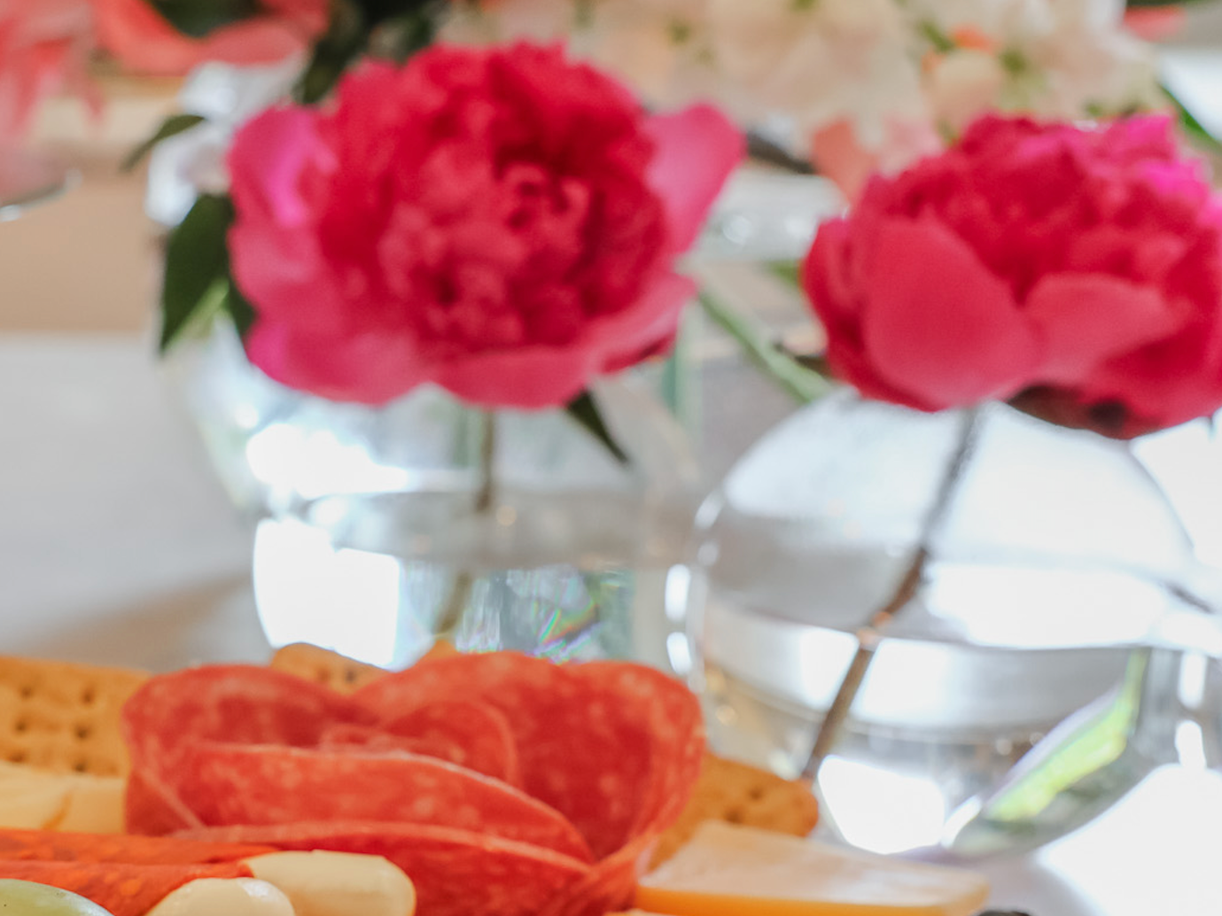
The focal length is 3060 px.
Work out how long the clear glass vase near column 454, row 514 is.
A: 4.3 in B: 7.1 in
=> A
Width of the second round glass vase near column 941, row 623 please.
A: 3.9 in B: 16.1 in C: 32.8 in D: 7.9 in
=> A
Tell me the distance from the viewpoint to the salami slice near column 360, row 792.
A: 197.0 in B: 44.4 in C: 93.6 in D: 21.1 in
=> D
What's the depth of the second round glass vase near column 941, row 623 in this frame?
A: 23.8 in B: 34.6 in
=> A
